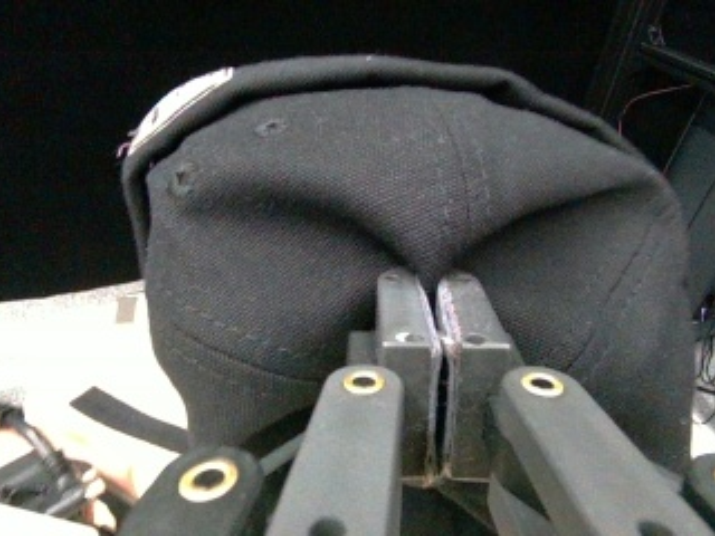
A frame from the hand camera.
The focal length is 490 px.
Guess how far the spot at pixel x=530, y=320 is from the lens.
0.105 metres.
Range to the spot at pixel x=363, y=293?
0.101 metres.
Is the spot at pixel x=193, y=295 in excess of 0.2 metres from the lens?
No.
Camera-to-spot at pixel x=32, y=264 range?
1.145 metres.
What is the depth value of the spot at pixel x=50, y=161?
1.017 metres.
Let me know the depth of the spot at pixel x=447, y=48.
1.137 metres.
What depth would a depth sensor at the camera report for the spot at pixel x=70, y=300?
1.237 metres.
